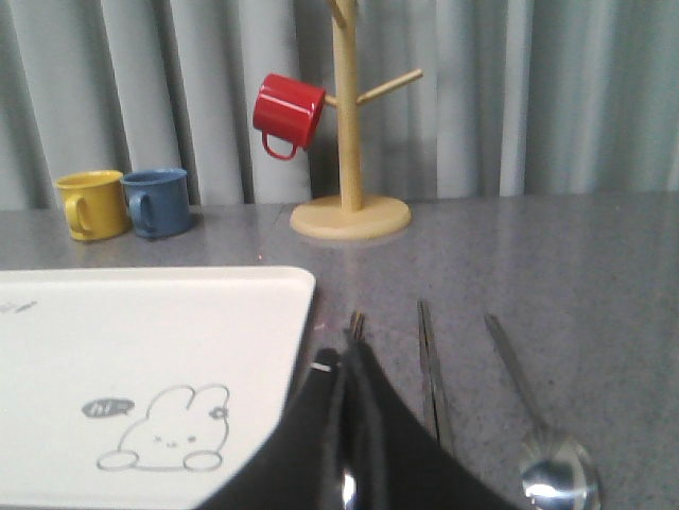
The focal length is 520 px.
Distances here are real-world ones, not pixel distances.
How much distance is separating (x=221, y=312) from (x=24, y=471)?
18.0 centimetres

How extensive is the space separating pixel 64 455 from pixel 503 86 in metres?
0.62

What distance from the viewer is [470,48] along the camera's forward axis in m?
0.65

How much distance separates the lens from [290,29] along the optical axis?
25.97 inches

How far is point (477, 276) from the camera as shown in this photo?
0.47 meters

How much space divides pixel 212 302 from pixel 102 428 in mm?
156

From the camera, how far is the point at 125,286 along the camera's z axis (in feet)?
1.59

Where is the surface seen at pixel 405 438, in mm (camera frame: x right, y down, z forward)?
(10, 29, 77)

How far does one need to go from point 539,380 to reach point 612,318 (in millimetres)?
110

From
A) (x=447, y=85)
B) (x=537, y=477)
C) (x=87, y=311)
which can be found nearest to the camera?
(x=537, y=477)

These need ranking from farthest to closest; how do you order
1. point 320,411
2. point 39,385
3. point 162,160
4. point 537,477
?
1. point 162,160
2. point 39,385
3. point 537,477
4. point 320,411

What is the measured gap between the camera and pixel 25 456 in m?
0.28

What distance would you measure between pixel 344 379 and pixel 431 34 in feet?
2.12

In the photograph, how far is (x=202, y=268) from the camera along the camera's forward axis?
48.5 cm

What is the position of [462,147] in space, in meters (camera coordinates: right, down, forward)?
(0.166, -0.126, 0.692)

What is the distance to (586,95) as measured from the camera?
2.185 ft

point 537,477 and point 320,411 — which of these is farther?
point 537,477

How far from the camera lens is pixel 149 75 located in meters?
0.68

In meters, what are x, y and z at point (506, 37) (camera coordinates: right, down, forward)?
(0.211, -0.253, 0.652)

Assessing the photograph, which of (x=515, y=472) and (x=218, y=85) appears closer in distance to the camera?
(x=515, y=472)

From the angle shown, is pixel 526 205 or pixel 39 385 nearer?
pixel 39 385

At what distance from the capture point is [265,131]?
23.88 inches

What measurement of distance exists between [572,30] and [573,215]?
0.23m
